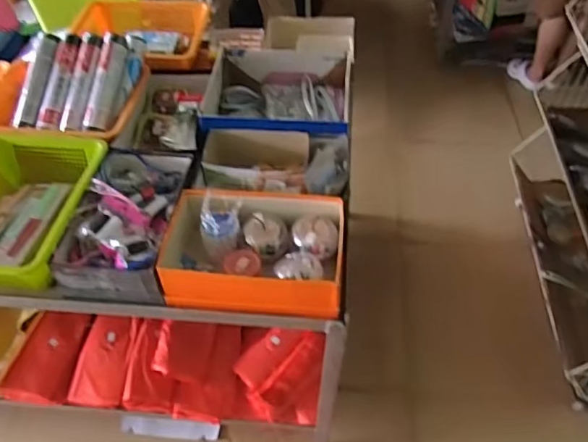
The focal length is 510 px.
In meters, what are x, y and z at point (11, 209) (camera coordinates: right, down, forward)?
(-0.597, -0.025, 1.086)

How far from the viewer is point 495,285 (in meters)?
1.905

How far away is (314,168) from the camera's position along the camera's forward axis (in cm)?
107.2

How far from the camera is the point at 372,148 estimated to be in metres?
2.479

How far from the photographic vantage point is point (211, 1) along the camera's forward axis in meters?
2.227

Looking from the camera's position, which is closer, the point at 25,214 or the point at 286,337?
the point at 25,214

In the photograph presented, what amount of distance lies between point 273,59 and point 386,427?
1.110 metres

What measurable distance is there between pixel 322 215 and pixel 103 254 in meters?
0.421

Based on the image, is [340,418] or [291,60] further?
[340,418]

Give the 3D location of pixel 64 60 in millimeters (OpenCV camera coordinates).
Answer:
(-540, -376, 1208)

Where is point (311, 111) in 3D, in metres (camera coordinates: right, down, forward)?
(0.043, -0.270, 1.276)

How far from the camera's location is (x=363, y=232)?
212.9 cm

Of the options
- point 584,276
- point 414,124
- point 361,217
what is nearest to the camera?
point 584,276

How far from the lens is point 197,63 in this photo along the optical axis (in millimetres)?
1463

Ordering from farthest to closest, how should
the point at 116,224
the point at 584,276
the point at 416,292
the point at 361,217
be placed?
1. the point at 361,217
2. the point at 416,292
3. the point at 584,276
4. the point at 116,224

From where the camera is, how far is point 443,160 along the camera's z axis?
2346 millimetres

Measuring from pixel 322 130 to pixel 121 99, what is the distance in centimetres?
48.4

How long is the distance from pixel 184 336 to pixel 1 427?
68.4 cm

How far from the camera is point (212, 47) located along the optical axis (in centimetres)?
141.2

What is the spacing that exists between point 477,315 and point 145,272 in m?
1.326

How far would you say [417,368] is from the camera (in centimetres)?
171.7

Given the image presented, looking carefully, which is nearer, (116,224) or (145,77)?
(116,224)

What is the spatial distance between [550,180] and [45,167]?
1778mm
